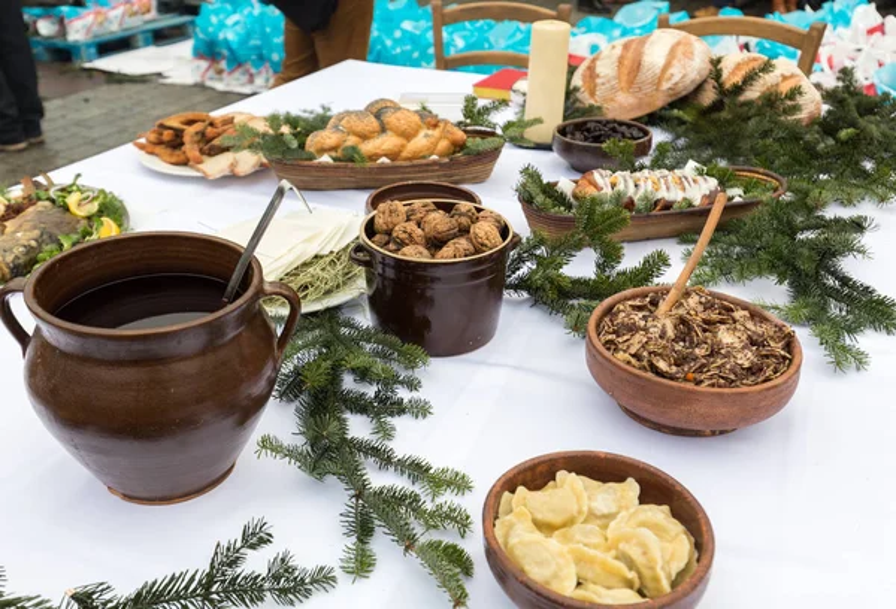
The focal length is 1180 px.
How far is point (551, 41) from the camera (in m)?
1.889
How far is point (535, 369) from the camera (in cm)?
136.0
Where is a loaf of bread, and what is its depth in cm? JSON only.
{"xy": [387, 135], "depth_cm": 176.2}
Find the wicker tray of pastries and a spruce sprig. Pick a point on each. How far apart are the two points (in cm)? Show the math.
Wicker tray of pastries: at (387, 151), depth ≈ 174.5 cm
Spruce sprig: at (560, 251), depth ≈ 146.3 cm
Gap across the image ≈ 28.0 cm
Depth gap = 174.5 - 146.3 = 28.2 cm
Total distance = sqrt(gap across the image^2 + depth gap^2) = sqrt(28.0^2 + 28.2^2) = 39.7 cm
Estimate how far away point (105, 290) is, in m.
1.182
